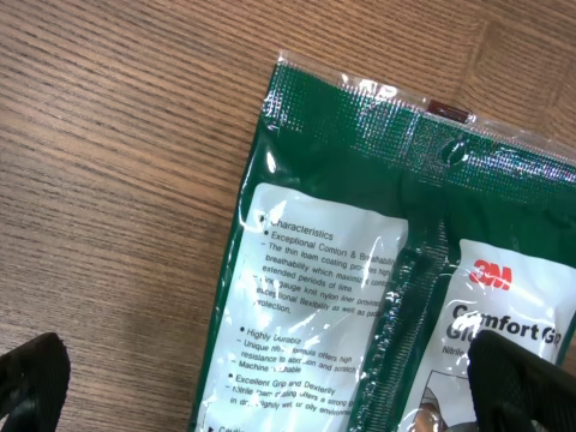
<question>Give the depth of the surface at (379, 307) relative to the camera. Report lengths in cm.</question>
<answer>around 13.1 centimeters</answer>
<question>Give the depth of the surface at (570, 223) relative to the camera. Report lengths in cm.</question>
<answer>around 15.2 centimeters</answer>
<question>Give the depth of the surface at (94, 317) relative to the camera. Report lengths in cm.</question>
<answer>around 12.7 centimeters</answer>
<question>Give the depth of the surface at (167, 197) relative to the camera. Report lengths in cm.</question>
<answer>around 12.9 centimeters</answer>
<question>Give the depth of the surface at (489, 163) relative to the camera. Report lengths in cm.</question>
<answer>around 14.5 centimeters</answer>
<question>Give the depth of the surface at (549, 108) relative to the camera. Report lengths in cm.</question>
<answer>around 15.2 centimeters</answer>
